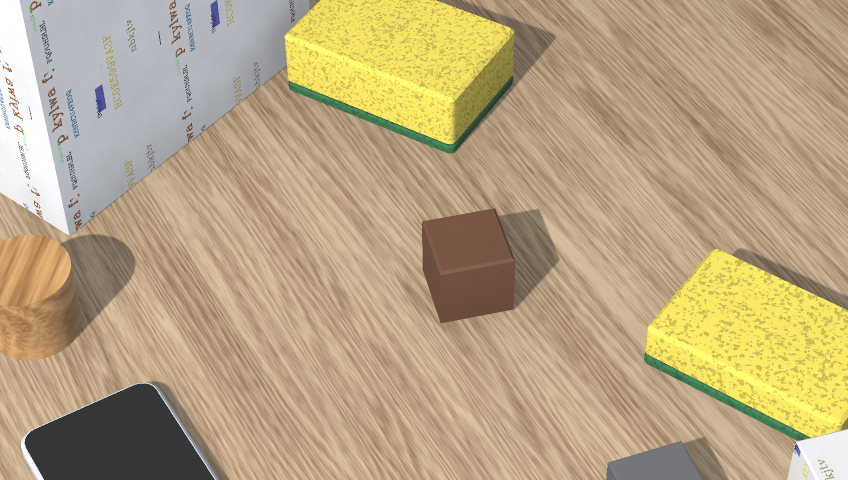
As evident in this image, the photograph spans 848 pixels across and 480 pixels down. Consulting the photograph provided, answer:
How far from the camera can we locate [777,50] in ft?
3.56

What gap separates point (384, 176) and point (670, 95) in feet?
0.57

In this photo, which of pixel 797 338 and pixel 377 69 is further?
pixel 377 69

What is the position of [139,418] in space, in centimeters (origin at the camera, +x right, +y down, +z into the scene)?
(-13.6, 8.5, 88.9)

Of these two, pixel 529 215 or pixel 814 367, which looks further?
pixel 529 215

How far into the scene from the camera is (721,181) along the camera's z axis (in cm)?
100.9

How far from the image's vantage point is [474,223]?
935 millimetres

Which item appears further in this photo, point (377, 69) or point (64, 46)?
point (377, 69)

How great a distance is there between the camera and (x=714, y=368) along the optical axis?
2.915 feet

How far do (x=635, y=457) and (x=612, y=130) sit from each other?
0.24 m

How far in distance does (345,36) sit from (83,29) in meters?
0.17

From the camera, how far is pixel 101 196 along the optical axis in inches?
39.03

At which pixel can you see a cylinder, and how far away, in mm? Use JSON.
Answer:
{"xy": [36, 298], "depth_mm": 899}

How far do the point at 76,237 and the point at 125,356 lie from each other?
0.09 m

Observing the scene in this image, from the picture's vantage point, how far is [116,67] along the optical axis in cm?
95.2

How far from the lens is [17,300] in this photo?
899 millimetres

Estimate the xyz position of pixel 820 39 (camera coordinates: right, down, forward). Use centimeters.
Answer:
(23.3, -11.8, 109.1)

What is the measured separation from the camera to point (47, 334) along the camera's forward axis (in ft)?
3.00
